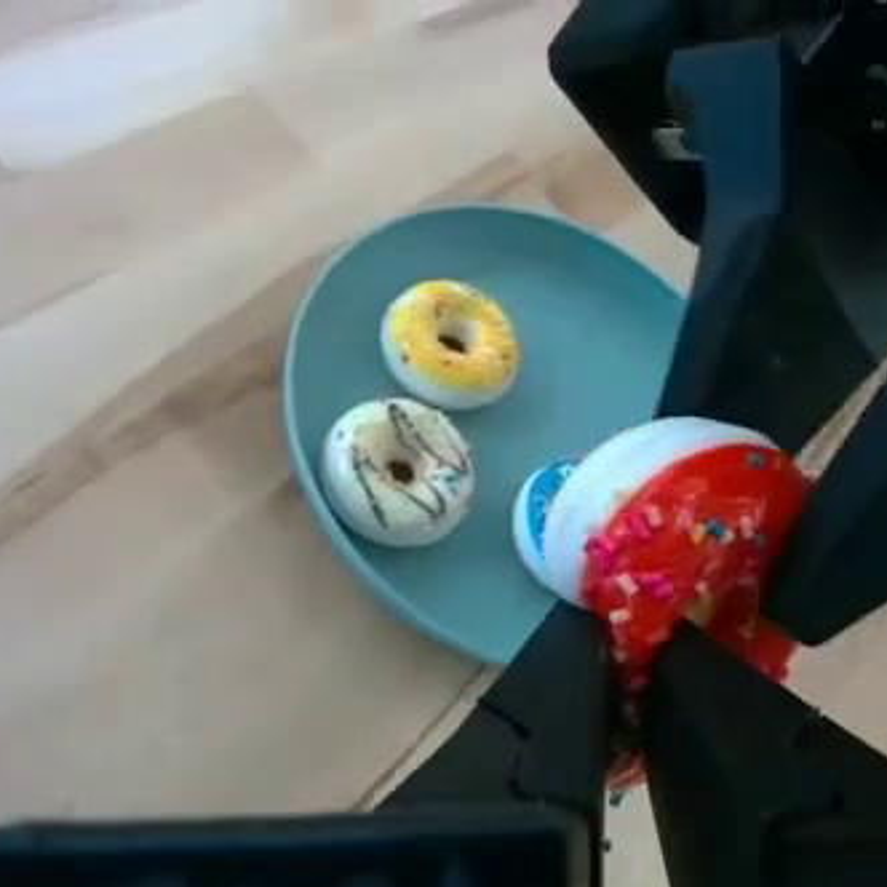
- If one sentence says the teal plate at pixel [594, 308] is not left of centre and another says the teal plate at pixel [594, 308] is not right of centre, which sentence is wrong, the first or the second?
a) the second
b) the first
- a)
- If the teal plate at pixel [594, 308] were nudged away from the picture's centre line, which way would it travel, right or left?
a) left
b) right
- b)
